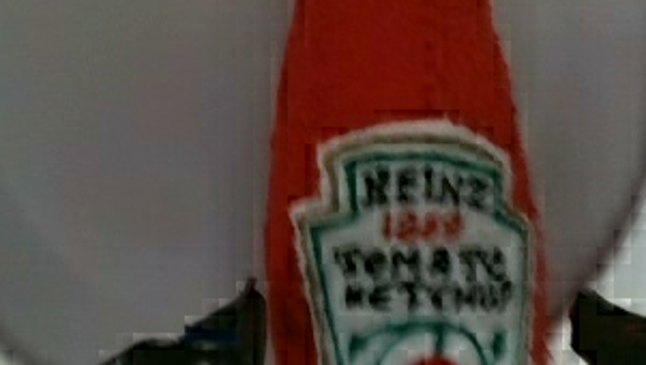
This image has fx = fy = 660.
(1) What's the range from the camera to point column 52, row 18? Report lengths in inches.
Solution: 7.4 in
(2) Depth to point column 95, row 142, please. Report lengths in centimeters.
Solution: 19.3 cm
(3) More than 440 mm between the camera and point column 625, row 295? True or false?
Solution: False
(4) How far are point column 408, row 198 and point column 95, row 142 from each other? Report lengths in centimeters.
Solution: 9.5 cm
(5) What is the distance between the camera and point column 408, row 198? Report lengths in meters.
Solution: 0.161 m
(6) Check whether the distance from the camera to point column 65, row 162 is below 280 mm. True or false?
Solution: True
